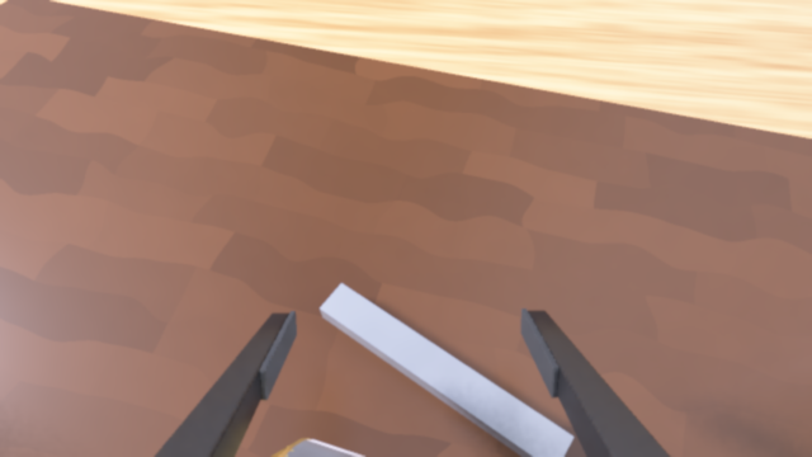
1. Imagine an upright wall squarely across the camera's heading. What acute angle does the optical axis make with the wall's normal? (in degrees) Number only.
57
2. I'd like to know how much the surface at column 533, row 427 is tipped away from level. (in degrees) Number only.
0
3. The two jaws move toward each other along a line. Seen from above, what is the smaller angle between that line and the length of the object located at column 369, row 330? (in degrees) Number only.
36
